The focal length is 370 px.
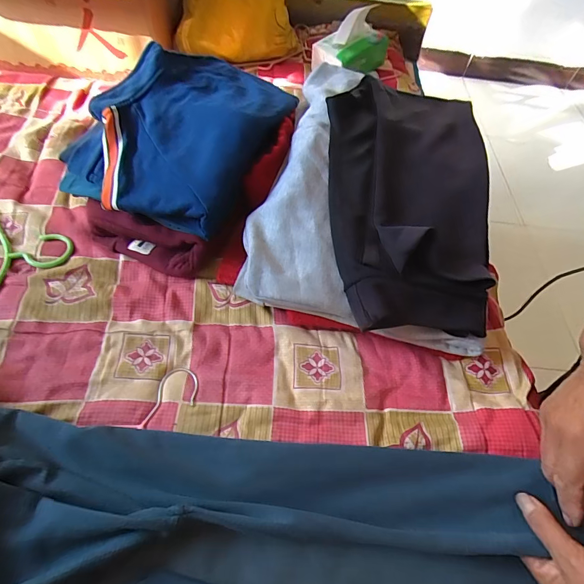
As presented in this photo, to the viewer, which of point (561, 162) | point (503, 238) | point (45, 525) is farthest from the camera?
point (561, 162)

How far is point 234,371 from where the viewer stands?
431mm

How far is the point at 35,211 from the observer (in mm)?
526

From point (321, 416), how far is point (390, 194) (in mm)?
292

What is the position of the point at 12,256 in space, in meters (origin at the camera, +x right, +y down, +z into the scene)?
(-0.365, -0.046, 0.481)

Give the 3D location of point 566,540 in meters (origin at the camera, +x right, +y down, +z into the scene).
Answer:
(0.220, 0.200, 0.296)

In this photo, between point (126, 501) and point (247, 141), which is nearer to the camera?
point (126, 501)

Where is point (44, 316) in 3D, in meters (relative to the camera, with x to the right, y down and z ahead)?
(-0.298, 0.029, 0.446)

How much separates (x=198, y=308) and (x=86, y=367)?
0.462 feet

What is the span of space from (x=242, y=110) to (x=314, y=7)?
1.801ft

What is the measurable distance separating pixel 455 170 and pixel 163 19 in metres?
0.620

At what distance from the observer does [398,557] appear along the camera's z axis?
0.330 meters

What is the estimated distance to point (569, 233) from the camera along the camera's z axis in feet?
4.564

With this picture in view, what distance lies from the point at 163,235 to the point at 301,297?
0.668 ft

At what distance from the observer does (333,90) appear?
2.083 ft

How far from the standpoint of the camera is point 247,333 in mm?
461

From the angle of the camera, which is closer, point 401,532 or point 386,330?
point 401,532

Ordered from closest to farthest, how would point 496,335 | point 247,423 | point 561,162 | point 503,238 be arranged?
point 247,423
point 496,335
point 503,238
point 561,162

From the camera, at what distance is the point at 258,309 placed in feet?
1.553

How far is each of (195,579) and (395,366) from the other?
291 millimetres

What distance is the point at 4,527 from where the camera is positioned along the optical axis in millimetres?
308

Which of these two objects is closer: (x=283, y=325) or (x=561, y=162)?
(x=283, y=325)

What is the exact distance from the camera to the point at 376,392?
0.424m
